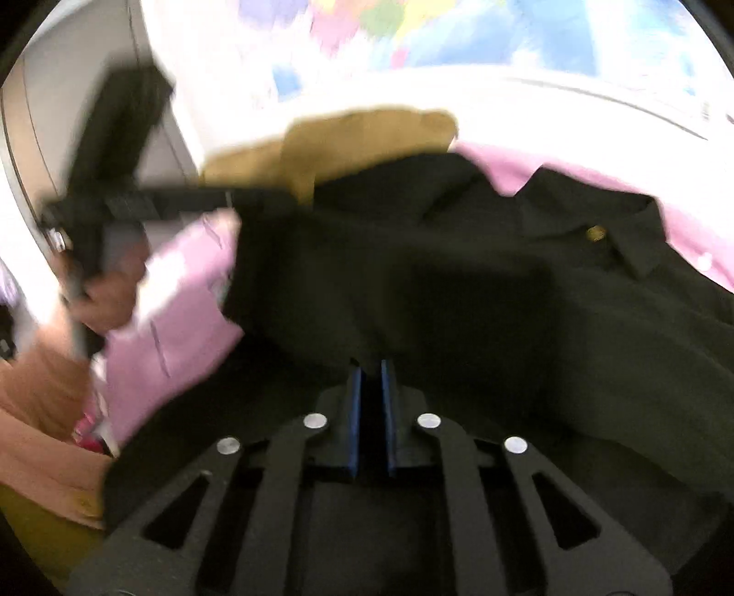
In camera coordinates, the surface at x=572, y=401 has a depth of 10.1cm.
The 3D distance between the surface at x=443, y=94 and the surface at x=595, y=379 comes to 38.7cm.
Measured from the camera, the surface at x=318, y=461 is 6.4cm away.
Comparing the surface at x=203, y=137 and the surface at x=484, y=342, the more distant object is the surface at x=203, y=137.
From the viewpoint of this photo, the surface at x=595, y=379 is 9.7cm away.
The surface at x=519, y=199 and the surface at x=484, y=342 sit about 20.3cm from each other.
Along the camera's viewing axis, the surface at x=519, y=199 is 25.3cm out.
